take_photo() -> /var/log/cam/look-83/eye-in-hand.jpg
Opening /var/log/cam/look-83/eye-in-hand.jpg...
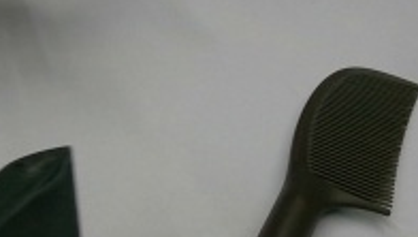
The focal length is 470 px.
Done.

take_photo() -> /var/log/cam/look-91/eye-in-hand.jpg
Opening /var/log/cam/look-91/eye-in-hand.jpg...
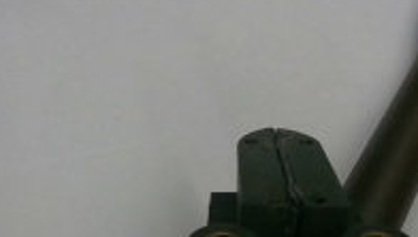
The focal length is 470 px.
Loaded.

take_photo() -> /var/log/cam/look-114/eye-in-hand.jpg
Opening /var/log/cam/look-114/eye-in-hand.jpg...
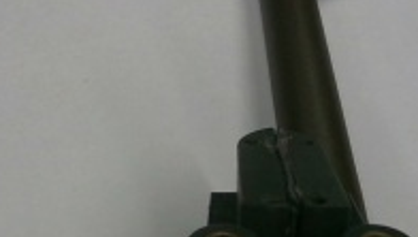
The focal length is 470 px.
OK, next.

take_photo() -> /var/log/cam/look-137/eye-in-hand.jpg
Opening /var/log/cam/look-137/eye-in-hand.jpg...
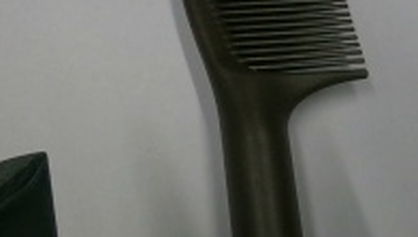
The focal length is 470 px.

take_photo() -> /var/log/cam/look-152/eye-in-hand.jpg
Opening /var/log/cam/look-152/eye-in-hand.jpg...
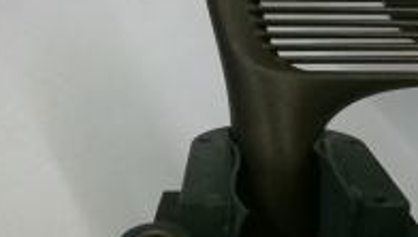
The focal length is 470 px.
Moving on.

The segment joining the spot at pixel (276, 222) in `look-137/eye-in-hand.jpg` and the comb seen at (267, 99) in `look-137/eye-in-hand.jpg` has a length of 1.4 inches.
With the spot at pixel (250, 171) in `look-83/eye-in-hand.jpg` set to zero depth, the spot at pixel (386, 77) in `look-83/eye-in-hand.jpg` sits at 1.9 inches.
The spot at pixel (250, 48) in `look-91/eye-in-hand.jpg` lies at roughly 6.9 inches from the camera.
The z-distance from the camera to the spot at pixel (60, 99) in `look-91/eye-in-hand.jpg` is 6.2 inches.
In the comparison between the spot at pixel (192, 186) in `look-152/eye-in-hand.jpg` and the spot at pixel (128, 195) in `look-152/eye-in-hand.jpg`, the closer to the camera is the spot at pixel (192, 186) in `look-152/eye-in-hand.jpg`.
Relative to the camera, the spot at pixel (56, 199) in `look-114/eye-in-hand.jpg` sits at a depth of 4.9 inches.
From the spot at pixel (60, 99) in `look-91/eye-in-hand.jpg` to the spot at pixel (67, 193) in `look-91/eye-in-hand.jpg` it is 1.4 inches.
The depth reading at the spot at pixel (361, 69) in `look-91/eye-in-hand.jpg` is 6.7 inches.
